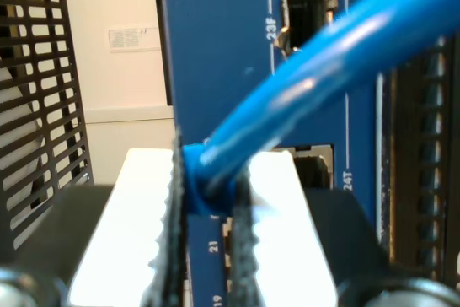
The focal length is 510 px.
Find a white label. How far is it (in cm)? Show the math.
Location: (123, 40)
Endpoints: (108, 40), (159, 38)
Span in the image = sqrt((159 - 108)**2 + (40 - 38)**2) = 51 px
Physical span ~ 22.9 cm
Depth = focal length * physical span / span in the image = 510 * 22.9 / 51 = 229.0 cm
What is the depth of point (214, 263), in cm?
12.2
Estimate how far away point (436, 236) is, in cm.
10.8
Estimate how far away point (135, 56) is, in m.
2.303
